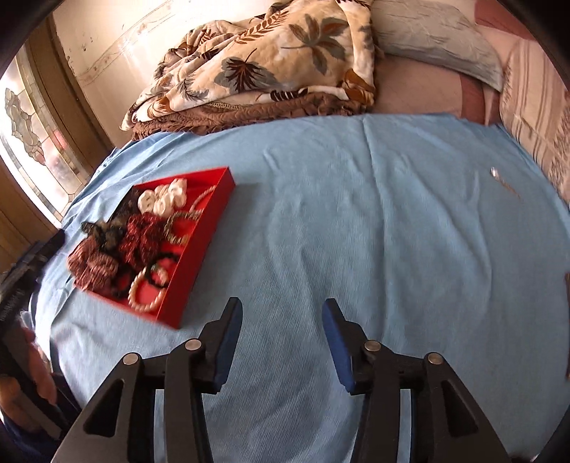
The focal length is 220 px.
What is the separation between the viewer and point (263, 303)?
0.205 meters

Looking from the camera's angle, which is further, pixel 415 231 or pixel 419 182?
pixel 419 182

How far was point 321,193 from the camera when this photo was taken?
280mm

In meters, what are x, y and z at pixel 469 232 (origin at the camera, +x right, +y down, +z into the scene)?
(0.225, -0.016, 0.190)

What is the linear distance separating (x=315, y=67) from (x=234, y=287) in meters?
0.466

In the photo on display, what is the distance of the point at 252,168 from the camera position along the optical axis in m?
0.349

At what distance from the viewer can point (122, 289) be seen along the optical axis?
242 millimetres

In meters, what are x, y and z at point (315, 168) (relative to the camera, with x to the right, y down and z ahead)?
(0.051, -0.115, 0.312)

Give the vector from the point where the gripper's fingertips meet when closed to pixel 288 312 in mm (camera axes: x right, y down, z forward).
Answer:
(5, 25, 66)

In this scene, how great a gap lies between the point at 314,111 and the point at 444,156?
312mm

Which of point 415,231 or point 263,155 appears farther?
point 263,155

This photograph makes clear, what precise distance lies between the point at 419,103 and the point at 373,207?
40.0 centimetres

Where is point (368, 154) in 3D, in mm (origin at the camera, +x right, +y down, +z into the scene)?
(140, -147, 309)

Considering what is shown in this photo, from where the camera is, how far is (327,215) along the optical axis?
255 mm

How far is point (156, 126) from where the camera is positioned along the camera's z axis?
1.906 ft

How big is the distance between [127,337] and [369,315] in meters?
0.275

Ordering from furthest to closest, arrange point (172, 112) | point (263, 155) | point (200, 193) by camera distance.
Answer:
point (172, 112), point (263, 155), point (200, 193)

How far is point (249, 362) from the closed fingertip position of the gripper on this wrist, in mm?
83

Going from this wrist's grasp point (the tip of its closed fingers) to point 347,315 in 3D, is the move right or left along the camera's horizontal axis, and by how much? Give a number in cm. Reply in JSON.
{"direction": "right", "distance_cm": 5.7}

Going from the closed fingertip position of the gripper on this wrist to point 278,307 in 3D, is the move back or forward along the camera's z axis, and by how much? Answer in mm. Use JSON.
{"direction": "forward", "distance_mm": 71}

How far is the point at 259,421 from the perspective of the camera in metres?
0.136

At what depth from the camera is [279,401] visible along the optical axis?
0.144 m

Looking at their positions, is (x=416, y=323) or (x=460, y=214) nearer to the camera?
(x=416, y=323)

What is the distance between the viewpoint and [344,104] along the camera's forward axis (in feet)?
1.359

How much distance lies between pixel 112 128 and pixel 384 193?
4.665 ft

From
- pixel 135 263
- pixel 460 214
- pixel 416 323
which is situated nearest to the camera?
pixel 416 323

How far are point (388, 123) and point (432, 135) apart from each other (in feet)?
0.323
